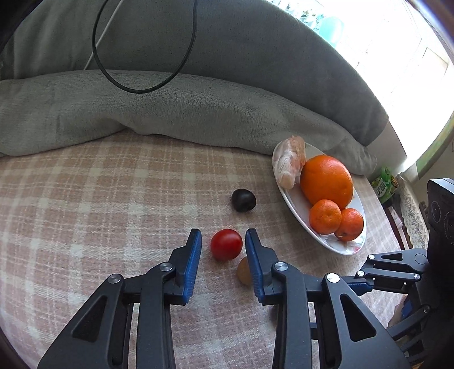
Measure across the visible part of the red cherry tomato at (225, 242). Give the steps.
Actual size ≈ 2.5 cm
Edges: (222, 229), (230, 260)
Apparent size = √((230 - 222)² + (260 - 229)²) = 32 px
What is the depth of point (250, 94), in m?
0.193
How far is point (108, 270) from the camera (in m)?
0.097
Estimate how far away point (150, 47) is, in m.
0.133
